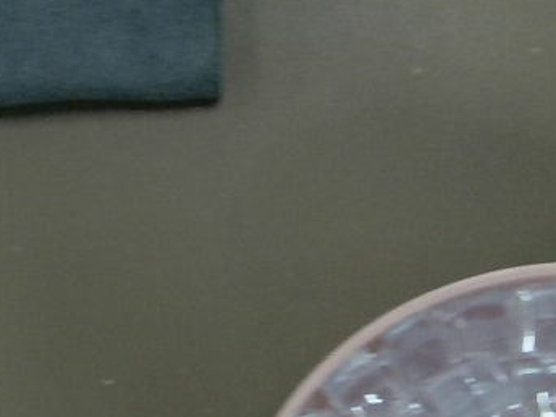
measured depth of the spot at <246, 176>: 12 in
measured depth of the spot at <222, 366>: 12 in
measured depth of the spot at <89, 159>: 12 in
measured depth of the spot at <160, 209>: 12 in
